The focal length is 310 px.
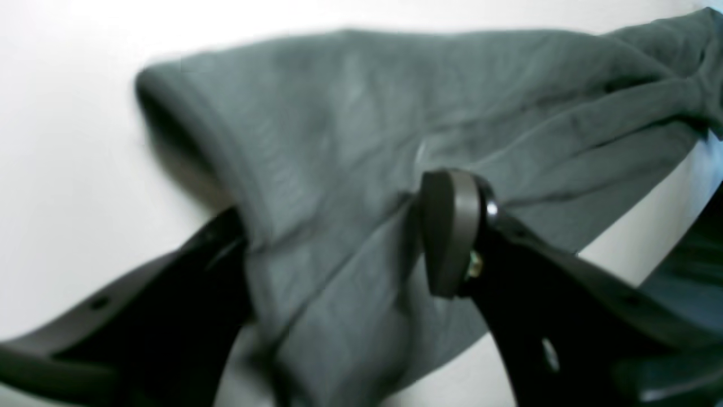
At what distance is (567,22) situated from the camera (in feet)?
0.691

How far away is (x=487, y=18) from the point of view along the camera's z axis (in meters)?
0.169
